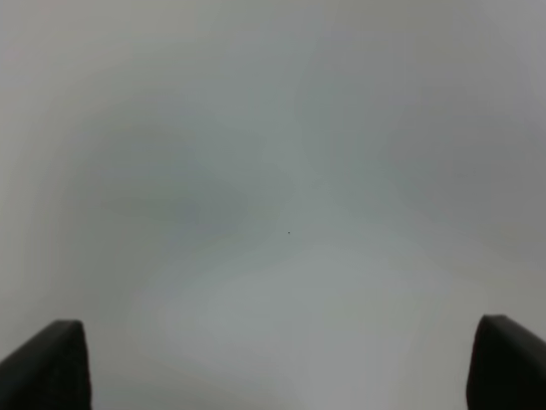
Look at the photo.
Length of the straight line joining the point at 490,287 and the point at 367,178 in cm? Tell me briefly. The 3D distance between the point at 490,287 and the point at 367,178 comes to 10 cm.
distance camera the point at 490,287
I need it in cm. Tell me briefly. The point at 490,287 is at a depth of 36 cm.
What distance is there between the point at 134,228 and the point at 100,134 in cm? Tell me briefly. The distance from the point at 134,228 to the point at 100,134 is 8 cm.
